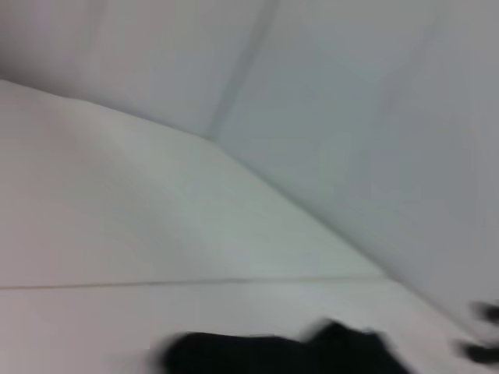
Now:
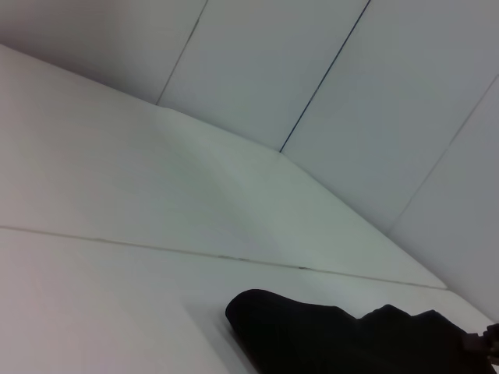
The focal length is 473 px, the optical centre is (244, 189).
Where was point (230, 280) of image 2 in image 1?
[158, 314]
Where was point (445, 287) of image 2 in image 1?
[385, 276]
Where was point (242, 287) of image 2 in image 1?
[172, 320]
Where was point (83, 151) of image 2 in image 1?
out of view
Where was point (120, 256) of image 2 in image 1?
[23, 308]
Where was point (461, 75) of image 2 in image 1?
[396, 62]
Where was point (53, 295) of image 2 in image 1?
out of view
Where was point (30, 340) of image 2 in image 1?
out of view
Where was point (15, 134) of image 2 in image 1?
out of view
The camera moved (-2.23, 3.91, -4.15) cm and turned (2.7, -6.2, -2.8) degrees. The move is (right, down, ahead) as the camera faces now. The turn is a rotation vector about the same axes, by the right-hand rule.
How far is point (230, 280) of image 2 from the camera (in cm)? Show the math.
In image 1: (158, 314)
Lens distortion: small
Corrected for the turn = (158, 314) rotated by (-2.7, 6.2, 2.8) degrees = (203, 333)
Shift in y = 333 − 280 = 53 px
Pixels from centre = 333 − 189 = 144 px
Depth = (focal length × move down − pixels from centre × move ahead) ÷ shift = (473 × 3.91 − 144 × (-4.15)) ÷ 53 = (1849.43 − (-597.6)) ÷ 53 = 2447.03 ÷ 53 = 46.2 cm
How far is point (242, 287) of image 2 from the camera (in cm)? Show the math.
In image 1: (172, 320)
Lens distortion: small
Corrected for the turn = (172, 320) rotated by (-2.7, 6.2, 2.8) degrees = (216, 340)
Shift in y = 340 − 287 = 53 px
Pixels from centre = 340 − 189 = 151 px
Depth = (focal length × move down − pixels from centre × move ahead) ÷ shift = (473 × 3.91 − 151 × (-4.15)) ÷ 53 = (1849.43 − (-626.65)) ÷ 53 = 2476.08 ÷ 53 = 46.7 cm
